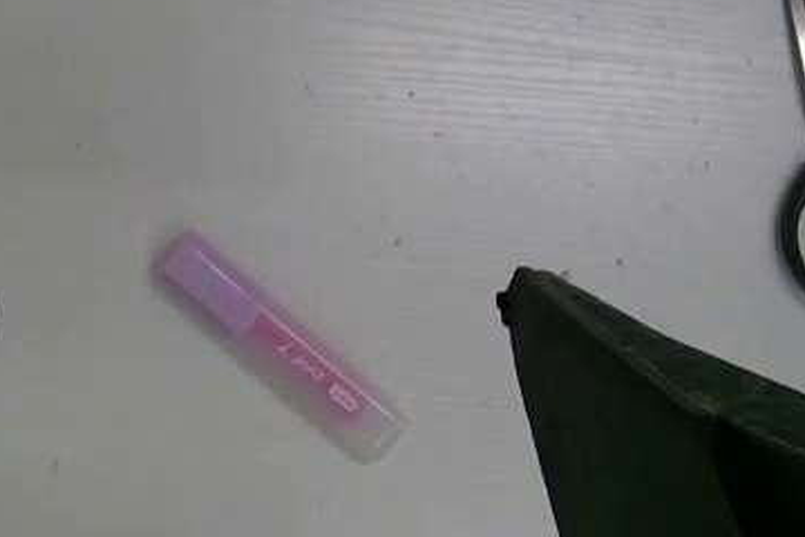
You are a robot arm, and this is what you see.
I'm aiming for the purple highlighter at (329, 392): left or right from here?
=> right
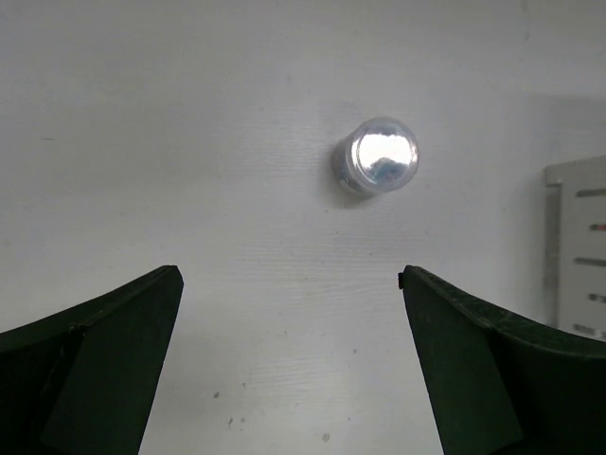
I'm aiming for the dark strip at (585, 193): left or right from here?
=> right
